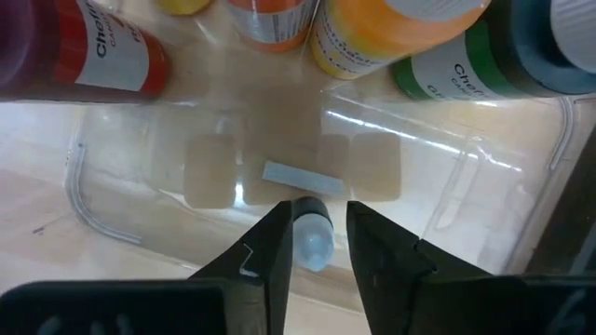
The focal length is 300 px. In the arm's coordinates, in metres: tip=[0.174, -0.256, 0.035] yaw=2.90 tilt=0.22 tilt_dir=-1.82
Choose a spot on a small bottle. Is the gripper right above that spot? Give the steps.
Small bottle: at (369, 32)
Spot straight below the gripper: (322, 208)
Offset right in the image ≈ 0.006 m
Offset up in the image ≈ 0.055 m
Image right, in the arm's axes = (cos(yaw), sin(yaw)) = (cos(2.90), sin(2.90)) = (-0.971, 0.239)
Image up, in the arm's axes = (-sin(yaw), cos(yaw)) = (-0.239, -0.971)
Move = offset right × image right + offset up × image up = 0.006 × (-0.971, 0.239) + 0.055 × (-0.239, -0.971) = (-0.019, -0.052) m
New position = tip + move = (0.174, -0.256) + (-0.019, -0.052) = (0.155, -0.308) m
Length of the move = √((-0.019)² + (-0.052)²) = 0.055 m
Lined up (within 0.02 m)? 0.055 ≥ 0.02, so no
